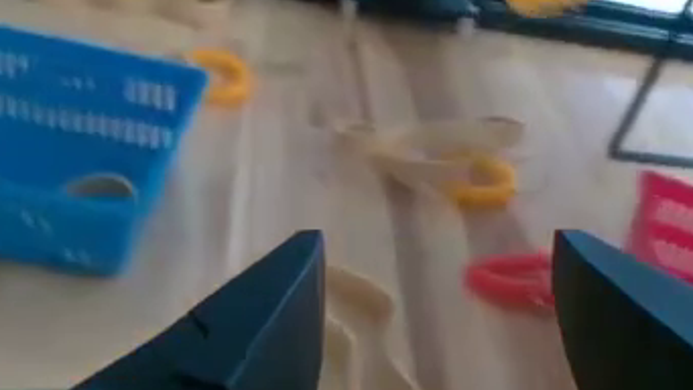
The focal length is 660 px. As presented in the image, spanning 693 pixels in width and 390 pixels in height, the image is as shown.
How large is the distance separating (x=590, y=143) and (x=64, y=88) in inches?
14.16

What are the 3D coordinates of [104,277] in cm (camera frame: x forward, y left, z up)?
(31.4, 11.0, -3.7)

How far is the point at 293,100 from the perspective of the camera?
0.451m

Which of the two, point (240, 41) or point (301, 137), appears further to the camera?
point (240, 41)

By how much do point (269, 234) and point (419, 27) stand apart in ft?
0.973

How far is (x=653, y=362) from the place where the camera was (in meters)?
0.074

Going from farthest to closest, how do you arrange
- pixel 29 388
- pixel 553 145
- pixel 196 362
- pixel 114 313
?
1. pixel 553 145
2. pixel 114 313
3. pixel 29 388
4. pixel 196 362

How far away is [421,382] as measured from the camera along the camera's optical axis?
11.93 inches

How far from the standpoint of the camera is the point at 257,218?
0.360 m

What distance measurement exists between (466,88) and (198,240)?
261 millimetres

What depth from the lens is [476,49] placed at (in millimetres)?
561

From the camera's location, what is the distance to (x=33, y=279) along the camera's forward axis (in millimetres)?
306

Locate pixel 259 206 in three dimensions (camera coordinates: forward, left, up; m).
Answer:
(0.368, 0.047, -0.005)

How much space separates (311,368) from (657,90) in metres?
0.571

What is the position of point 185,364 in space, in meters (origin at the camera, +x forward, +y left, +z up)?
(0.065, 0.015, -0.016)

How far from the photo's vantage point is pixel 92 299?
0.304 meters

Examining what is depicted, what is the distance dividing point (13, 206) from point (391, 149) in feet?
0.678

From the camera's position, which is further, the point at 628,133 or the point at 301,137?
the point at 628,133

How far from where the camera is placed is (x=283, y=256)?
0.309ft

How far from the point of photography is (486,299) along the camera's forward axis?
0.348 m

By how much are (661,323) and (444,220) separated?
0.317m

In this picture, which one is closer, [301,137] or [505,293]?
[505,293]

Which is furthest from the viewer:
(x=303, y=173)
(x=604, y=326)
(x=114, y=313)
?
(x=303, y=173)
